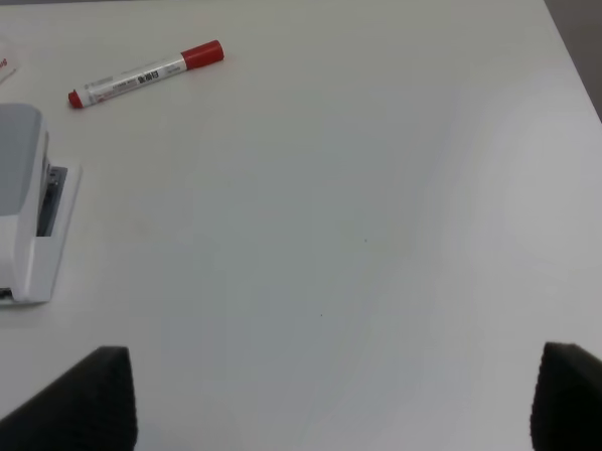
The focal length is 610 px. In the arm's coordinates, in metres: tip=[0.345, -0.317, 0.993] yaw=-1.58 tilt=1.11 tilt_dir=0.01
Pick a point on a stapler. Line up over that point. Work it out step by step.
Stapler: at (25, 201)
Spot straight below the gripper: below the picture
Gap right in the picture ≈ -0.198 m
Gap up in the picture ≈ 0.235 m
Picture right, in the arm's axes = (cos(yaw), sin(yaw)) = (cos(-1.58), sin(-1.58)) = (-0.009, -1.000)
Picture up, in the arm's axes = (-sin(yaw), cos(yaw)) = (1.000, -0.009)
Move = gap right × picture right + gap up × picture up = -0.198 × (-0.009, -1.000) + 0.235 × (1.000, -0.009) = (0.237, 0.196) m
Goal = tip + move = (0.345, -0.317) + (0.237, 0.196) = (0.582, -0.121) m
Length of the move = √(0.237² + 0.196²) = 0.308 m
Lined up to begin with (within 0.02 m)? 0.308 ≥ 0.02, so no
